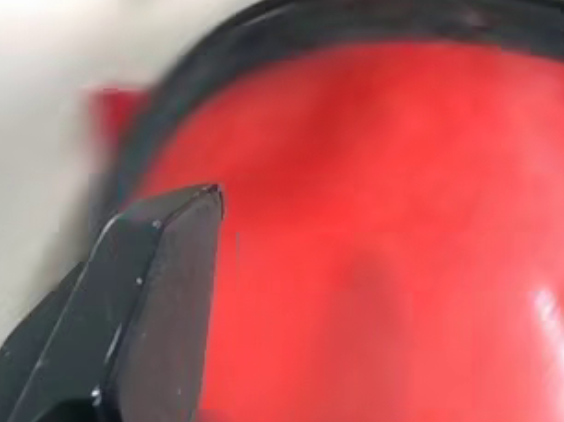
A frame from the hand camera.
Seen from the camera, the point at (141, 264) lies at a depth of 74mm.
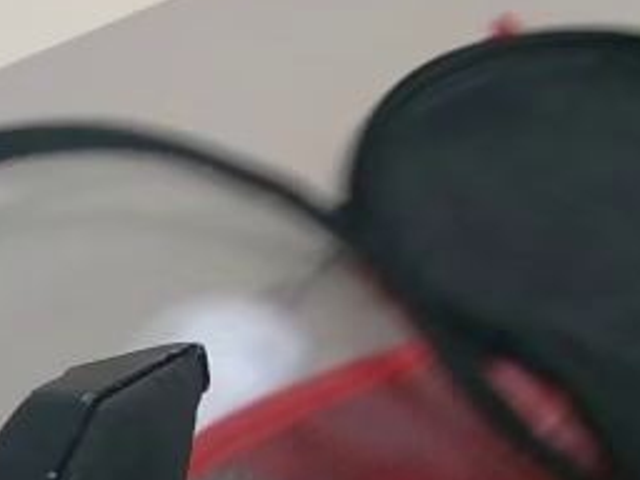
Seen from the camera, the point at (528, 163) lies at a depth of 347mm.
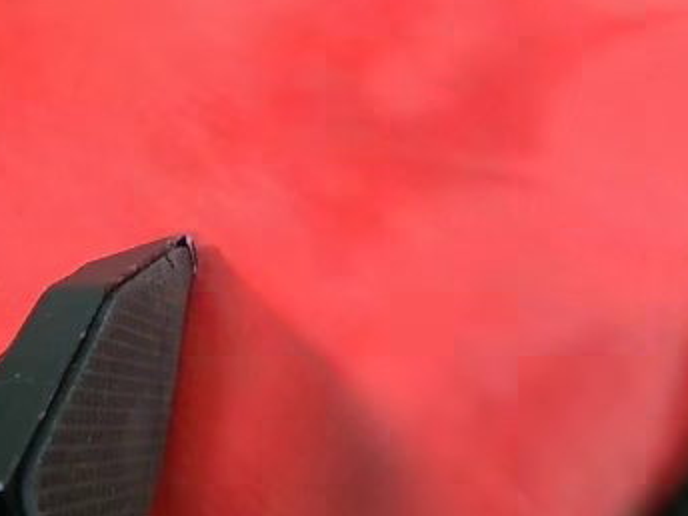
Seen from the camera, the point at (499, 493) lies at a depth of 91mm.
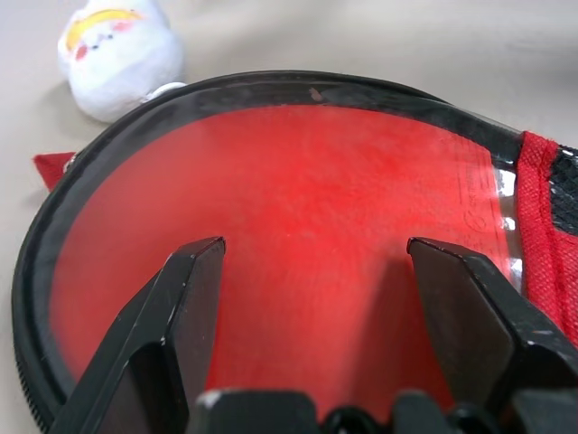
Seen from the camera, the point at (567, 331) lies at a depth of 92mm.
